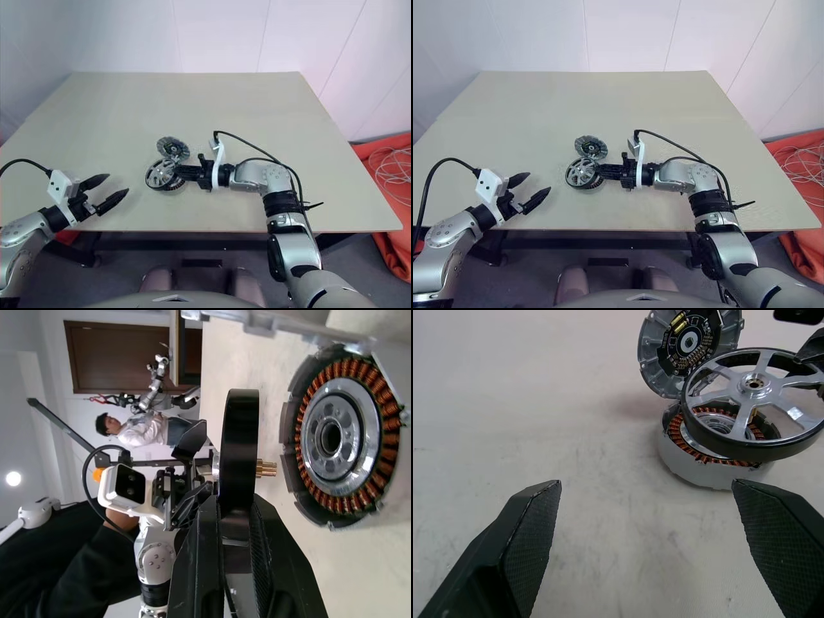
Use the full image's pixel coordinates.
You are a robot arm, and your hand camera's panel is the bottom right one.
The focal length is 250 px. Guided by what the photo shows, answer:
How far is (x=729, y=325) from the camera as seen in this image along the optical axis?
0.564 ft

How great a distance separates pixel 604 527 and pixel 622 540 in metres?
0.013

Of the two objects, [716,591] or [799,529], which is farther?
[716,591]

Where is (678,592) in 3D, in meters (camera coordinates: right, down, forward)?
(0.030, 0.063, 0.124)

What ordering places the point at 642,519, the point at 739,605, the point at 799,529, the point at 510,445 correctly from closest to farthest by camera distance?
the point at 799,529 → the point at 739,605 → the point at 642,519 → the point at 510,445

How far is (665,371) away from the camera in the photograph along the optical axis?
0.178 meters

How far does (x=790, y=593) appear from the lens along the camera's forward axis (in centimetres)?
6.8

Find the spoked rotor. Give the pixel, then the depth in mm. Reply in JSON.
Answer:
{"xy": [753, 407], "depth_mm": 136}

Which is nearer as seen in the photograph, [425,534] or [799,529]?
[799,529]

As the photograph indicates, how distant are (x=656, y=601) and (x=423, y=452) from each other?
0.189 m

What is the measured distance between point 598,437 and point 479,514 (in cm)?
10.1

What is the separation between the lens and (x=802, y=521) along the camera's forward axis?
0.216ft

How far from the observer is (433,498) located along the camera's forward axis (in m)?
0.157

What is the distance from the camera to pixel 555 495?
98 mm

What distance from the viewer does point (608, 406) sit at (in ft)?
0.757

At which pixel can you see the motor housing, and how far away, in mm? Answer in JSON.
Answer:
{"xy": [703, 449], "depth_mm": 155}

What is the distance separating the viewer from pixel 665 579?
12.8cm

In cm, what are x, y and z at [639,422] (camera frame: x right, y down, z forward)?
(1.9, -3.7, 21.8)

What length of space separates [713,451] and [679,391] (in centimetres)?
6.7
